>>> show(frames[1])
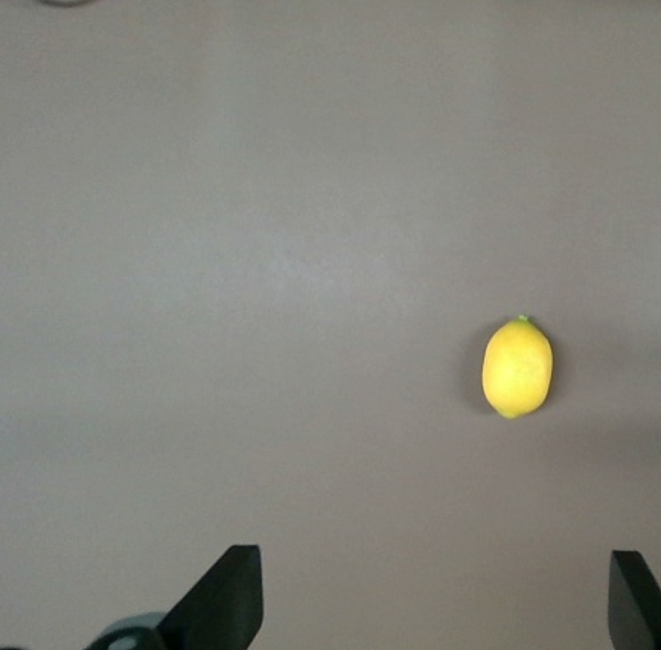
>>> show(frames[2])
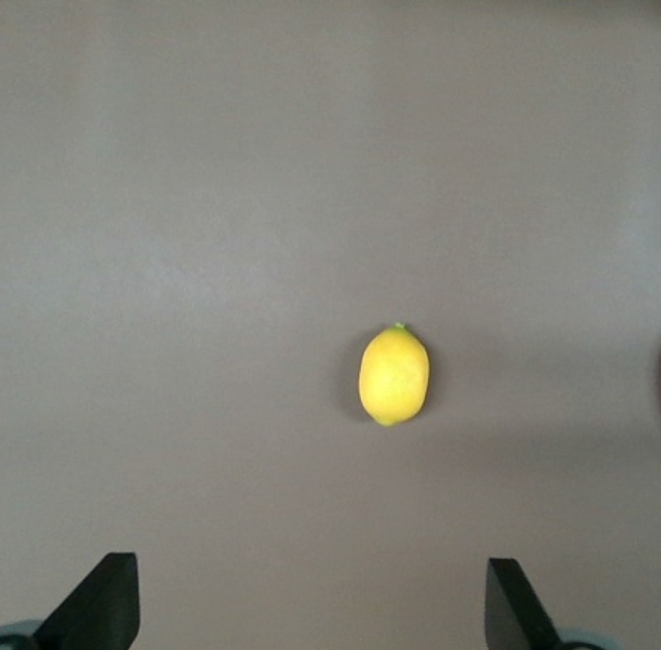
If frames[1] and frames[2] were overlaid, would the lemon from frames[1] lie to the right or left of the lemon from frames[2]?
right
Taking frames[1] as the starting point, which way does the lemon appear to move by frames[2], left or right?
left
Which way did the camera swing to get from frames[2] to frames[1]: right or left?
left
